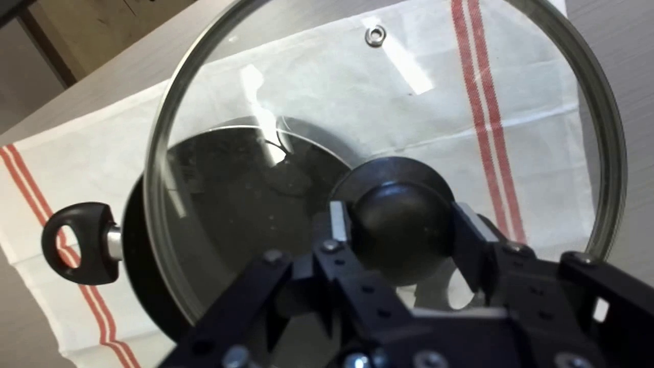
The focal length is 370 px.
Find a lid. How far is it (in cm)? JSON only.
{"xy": [321, 86], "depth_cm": 37.5}
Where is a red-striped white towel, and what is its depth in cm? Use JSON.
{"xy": [462, 102], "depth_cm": 36.4}
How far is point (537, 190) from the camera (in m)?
0.38
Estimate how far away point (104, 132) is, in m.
0.42
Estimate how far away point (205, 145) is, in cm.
19.9
